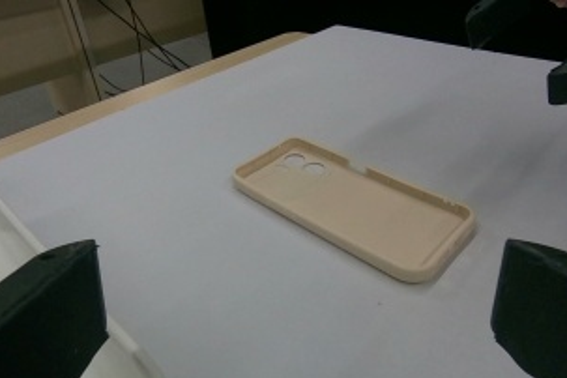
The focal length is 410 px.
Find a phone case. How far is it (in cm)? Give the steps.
Location: (390, 221)
Opposite edges: (242, 164), (456, 252)
Size in the image = √((456 − 242)² + (252 − 164)²) = 231 px
Real size ≈ 17.5 cm
Depth = focal length × real size / size in the image = 410 × 17.5 / 231 = 31.1 cm
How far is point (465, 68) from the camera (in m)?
0.488
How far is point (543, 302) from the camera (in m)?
0.076
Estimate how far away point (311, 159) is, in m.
0.352
